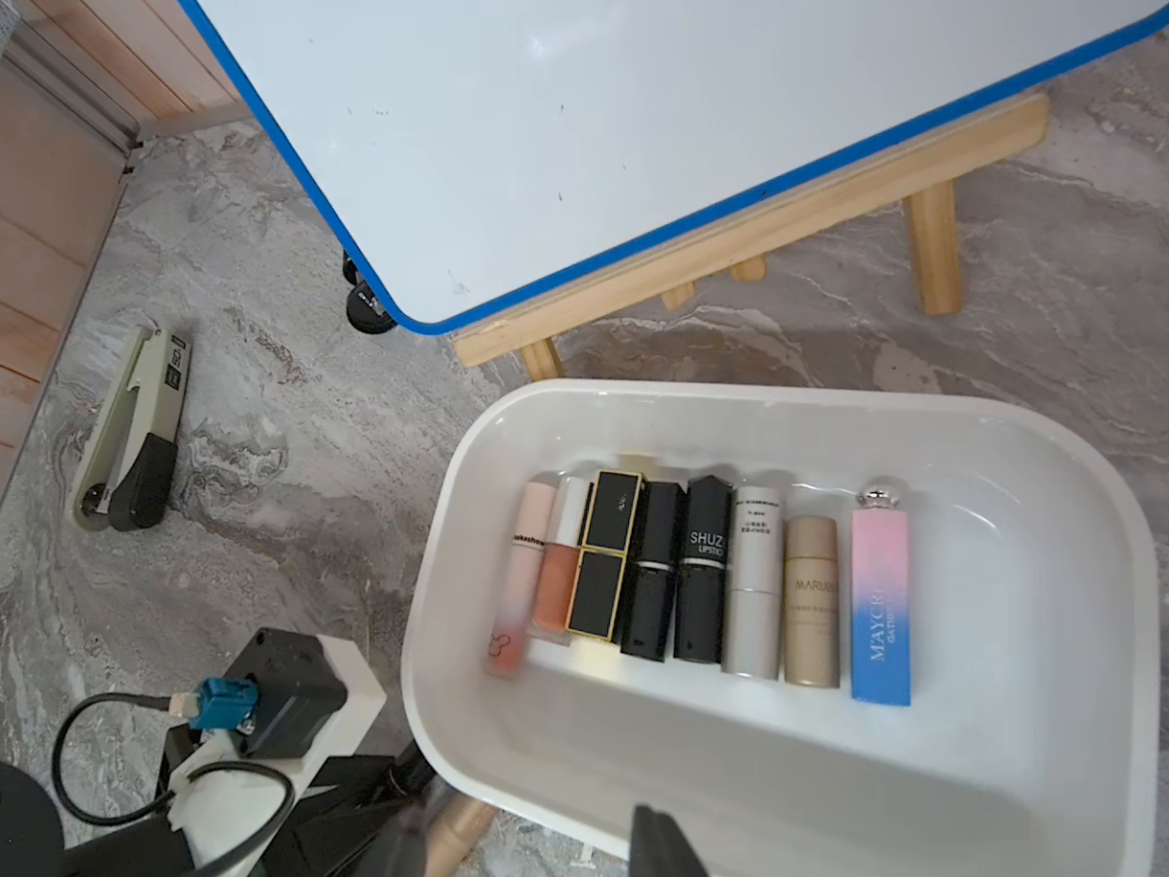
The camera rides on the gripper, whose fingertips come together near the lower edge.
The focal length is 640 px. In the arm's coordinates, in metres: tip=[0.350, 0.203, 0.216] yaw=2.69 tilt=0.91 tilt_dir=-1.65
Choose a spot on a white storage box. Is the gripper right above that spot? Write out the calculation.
White storage box: at (1123, 716)
Where the gripper would land: (754, 791)
Gap right in the image ≈ 0.111 m
Gap up in the image ≈ 0.024 m
Image right, in the arm's axes = (cos(yaw), sin(yaw)) = (cos(2.69), sin(2.69)) = (-0.900, 0.436)
Image up, in the arm's axes = (-sin(yaw), cos(yaw)) = (-0.436, -0.900)
Move = gap right × image right + gap up × image up = 0.111 × (-0.900, 0.436) + 0.024 × (-0.436, -0.900) = (-0.110, 0.027) m
Target = tip + move = (0.350, 0.203) + (-0.110, 0.027) = (0.240, 0.230) m
Distance to move = √((-0.110)² + 0.027²) = 0.113 m
Lined up (within 0.02 m)? 0.113 ≥ 0.02, so no
